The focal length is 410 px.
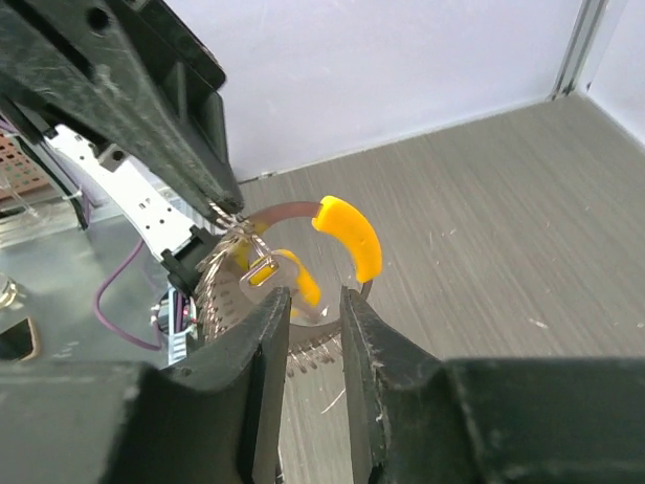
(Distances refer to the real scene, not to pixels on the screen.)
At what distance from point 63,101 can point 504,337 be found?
1.797ft

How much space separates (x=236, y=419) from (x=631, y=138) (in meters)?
0.893

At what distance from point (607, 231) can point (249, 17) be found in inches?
25.10

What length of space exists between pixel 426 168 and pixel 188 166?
2.156ft

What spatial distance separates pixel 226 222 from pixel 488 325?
19.35 inches

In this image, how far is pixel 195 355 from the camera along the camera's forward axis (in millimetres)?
84

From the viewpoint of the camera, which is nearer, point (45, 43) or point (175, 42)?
point (45, 43)

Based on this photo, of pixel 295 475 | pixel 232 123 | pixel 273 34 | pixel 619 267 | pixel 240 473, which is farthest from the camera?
pixel 232 123

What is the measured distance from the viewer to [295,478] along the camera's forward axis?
1.563ft

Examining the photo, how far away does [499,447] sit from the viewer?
3.0 centimetres

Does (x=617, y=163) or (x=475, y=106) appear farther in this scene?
(x=475, y=106)

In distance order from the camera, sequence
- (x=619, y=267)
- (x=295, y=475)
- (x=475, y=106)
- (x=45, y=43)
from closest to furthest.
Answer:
(x=45, y=43) < (x=295, y=475) < (x=619, y=267) < (x=475, y=106)

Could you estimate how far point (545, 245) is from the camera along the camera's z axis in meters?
0.618

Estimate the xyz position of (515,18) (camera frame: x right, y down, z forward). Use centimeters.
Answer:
(34.6, -40.0, 73.6)

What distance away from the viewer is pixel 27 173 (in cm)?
77.7

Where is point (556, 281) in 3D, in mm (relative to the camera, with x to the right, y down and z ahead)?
(332, 56, 580)

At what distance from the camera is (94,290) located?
68.9 centimetres

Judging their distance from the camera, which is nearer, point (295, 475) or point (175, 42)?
point (175, 42)

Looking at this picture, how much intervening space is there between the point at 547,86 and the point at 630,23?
0.593ft

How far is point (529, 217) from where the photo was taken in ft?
2.144

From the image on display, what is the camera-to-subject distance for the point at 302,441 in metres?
0.500

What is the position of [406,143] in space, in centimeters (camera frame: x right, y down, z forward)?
(16.4, -19.3, 80.5)

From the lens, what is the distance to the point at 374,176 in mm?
760
